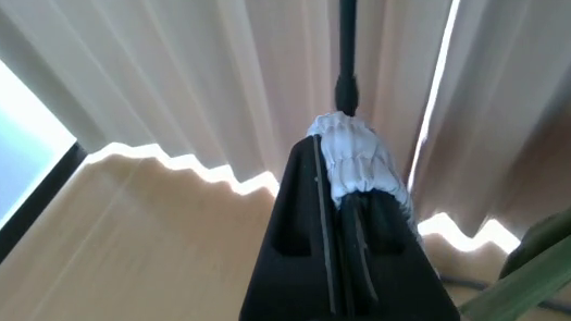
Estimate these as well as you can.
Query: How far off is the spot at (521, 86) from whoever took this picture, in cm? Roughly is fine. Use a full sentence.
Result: Looking through the camera, the spot at (521, 86) is about 66 centimetres away.
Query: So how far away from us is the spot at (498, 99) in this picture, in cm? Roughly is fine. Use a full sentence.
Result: The estimated depth of the spot at (498, 99) from the camera is 71 centimetres.
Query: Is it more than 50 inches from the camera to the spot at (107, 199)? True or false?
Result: True
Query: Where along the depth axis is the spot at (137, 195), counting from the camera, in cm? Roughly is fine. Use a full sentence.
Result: The camera is separated from the spot at (137, 195) by 157 centimetres.
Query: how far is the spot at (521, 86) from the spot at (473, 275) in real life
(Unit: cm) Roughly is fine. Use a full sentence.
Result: The straight-line distance between the spot at (473, 275) and the spot at (521, 86) is 68 centimetres.
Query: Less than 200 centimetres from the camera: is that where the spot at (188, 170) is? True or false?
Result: True
